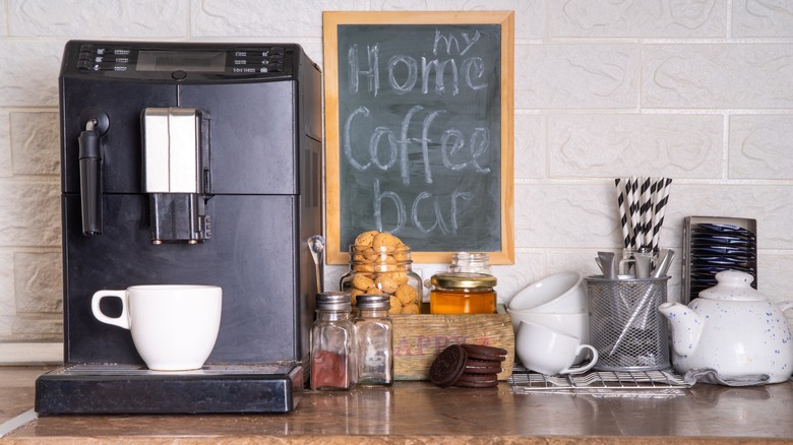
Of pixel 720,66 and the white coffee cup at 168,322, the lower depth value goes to the white coffee cup at 168,322.
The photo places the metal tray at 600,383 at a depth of 117 cm.
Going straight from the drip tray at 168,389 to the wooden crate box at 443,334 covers 28 cm.
